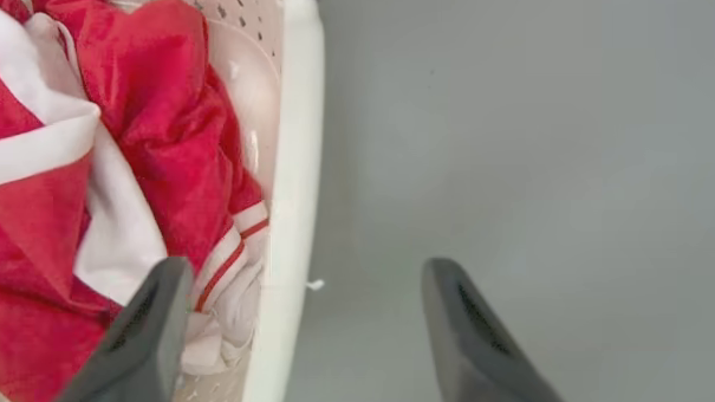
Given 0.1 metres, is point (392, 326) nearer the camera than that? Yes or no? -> No.
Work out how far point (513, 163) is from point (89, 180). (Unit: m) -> 0.202
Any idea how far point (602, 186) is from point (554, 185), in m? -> 0.022
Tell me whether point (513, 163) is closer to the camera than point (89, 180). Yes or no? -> No.
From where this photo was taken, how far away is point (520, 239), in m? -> 0.299
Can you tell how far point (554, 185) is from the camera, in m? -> 0.300
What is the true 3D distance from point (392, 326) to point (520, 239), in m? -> 0.077
